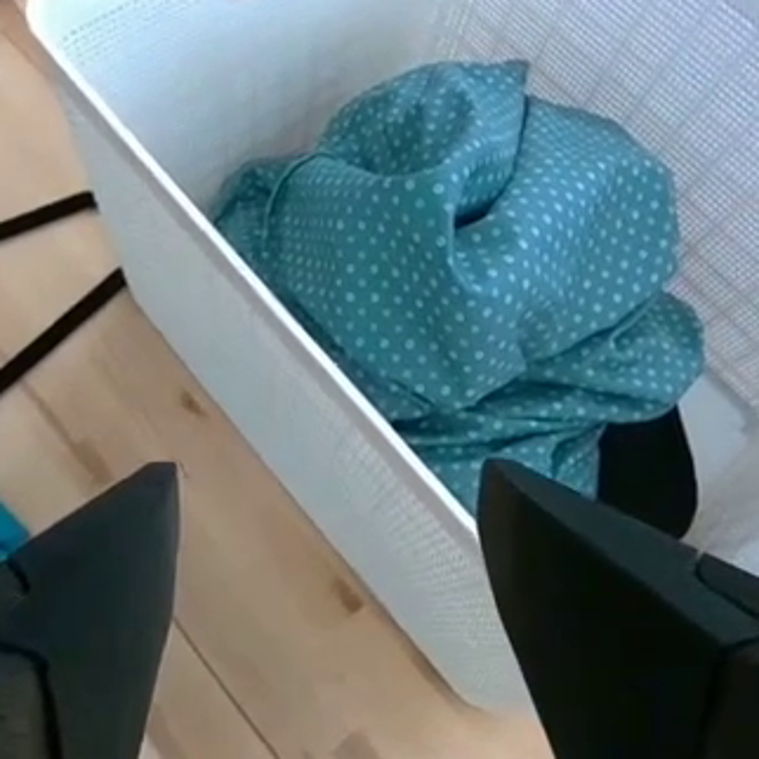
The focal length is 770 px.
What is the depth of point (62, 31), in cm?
31.5
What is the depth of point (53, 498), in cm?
43.2
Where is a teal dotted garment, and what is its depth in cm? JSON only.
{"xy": [458, 241], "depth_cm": 29.7}
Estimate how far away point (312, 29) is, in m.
0.43
